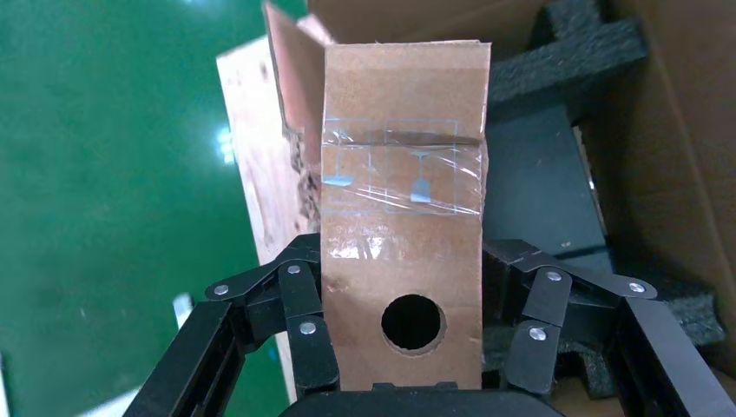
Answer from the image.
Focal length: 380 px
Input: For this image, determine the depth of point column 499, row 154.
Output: 42.6 centimetres
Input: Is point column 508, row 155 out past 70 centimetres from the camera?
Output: no
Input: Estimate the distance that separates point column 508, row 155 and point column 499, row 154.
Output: 1.0 centimetres
